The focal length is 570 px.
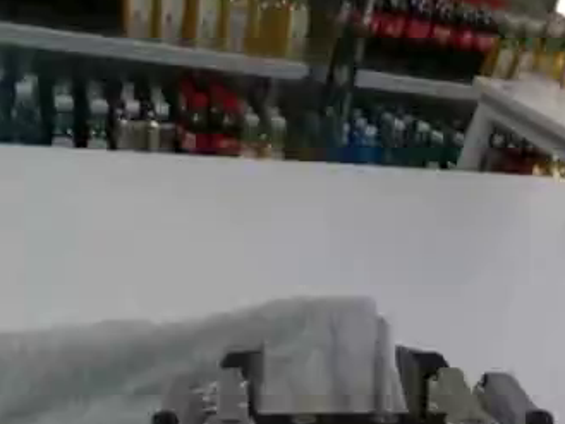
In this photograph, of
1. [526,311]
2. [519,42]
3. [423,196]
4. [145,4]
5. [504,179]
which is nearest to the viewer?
[526,311]

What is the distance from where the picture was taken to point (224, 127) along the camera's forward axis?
54.59 inches

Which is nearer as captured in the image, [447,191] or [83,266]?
[83,266]

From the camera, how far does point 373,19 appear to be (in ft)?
4.57

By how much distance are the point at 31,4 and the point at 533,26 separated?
1.27 metres

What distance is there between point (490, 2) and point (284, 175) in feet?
3.95

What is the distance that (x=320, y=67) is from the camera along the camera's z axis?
1.34 metres

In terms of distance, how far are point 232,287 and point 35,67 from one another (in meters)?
1.14

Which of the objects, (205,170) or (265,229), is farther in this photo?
(205,170)

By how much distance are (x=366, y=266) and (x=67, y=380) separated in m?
0.26

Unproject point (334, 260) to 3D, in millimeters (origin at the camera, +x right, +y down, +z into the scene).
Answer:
(42, 39, 461)

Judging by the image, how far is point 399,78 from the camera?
4.841ft

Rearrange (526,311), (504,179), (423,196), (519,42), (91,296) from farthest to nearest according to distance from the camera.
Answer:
(519,42) → (504,179) → (423,196) → (526,311) → (91,296)

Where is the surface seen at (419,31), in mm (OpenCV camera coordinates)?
(352, -460, 1443)

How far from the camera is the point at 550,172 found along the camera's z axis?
179.7cm

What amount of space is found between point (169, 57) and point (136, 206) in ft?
2.84

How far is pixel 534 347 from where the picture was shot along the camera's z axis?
16.08 inches

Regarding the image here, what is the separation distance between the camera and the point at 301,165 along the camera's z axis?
0.62 metres

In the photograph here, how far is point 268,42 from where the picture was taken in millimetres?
1337

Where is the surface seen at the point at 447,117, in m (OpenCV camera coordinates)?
(0.511, -0.291, 1.742)

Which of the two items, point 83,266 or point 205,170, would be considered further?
point 205,170

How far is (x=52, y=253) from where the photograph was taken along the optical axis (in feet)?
1.30

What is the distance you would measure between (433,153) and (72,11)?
3.258 feet
